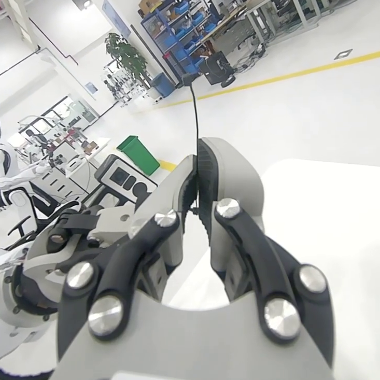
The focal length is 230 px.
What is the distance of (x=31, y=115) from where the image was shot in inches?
234.16

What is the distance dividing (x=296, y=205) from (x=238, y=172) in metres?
0.368

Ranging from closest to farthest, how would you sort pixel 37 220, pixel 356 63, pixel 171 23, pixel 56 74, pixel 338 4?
pixel 356 63, pixel 37 220, pixel 338 4, pixel 171 23, pixel 56 74

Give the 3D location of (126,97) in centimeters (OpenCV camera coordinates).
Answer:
(-175.9, -258.9, 608.1)

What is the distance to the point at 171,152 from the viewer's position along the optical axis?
9.209ft

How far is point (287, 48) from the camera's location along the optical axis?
2.791 metres

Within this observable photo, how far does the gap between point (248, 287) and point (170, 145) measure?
2.988 meters

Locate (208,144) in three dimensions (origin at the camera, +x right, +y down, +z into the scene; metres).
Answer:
(0.009, -0.024, 0.114)

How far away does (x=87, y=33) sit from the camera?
6.117 metres

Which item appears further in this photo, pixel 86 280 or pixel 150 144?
pixel 150 144

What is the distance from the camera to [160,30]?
160.59 inches

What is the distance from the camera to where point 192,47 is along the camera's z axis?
4141mm

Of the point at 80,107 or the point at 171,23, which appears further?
the point at 80,107

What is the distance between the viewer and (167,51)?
4337mm

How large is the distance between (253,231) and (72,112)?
7.335 meters

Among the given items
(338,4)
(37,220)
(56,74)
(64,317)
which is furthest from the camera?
(56,74)

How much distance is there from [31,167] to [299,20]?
13.302 ft

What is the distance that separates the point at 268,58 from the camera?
117.77 inches

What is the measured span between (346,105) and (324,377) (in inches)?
74.05

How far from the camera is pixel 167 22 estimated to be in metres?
3.935

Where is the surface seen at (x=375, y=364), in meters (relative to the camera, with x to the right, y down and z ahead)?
(0.183, 0.166, 0.253)

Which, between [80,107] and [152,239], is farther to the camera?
[80,107]

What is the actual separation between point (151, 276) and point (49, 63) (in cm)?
813.1
